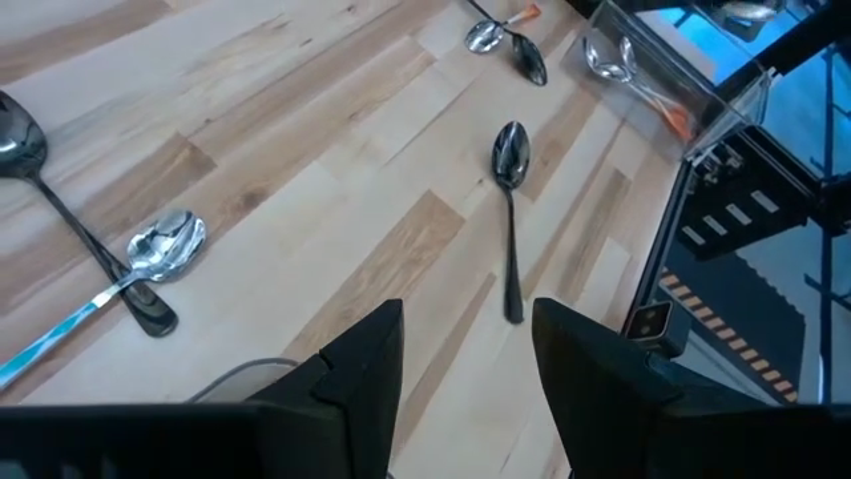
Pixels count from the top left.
- If grasping right here misses the handle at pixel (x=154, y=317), should the retry be further to the right or left in the camera view?
- left
- If the gripper sweeps from the far left of the camera view to the far right, does it pass the handle after or before passing its current position?
- before
